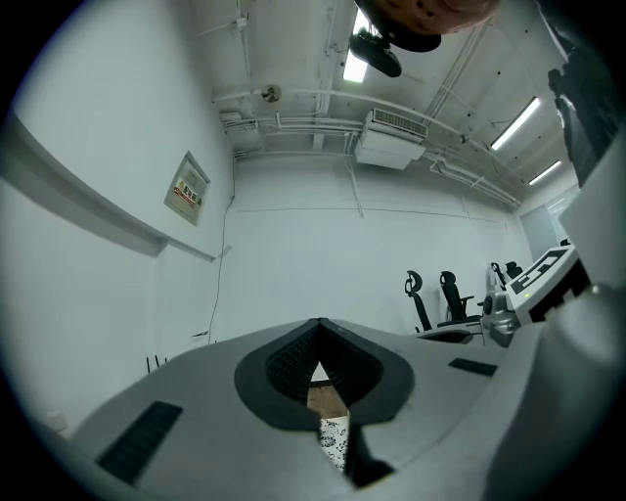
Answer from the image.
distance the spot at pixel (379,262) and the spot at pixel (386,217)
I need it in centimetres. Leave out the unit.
61.5
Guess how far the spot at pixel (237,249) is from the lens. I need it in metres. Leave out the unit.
1.505
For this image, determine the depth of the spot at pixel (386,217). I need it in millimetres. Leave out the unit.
1759
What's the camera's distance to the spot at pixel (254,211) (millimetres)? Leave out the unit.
1637
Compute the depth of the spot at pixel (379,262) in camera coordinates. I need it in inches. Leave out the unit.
62.7
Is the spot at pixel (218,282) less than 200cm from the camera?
yes
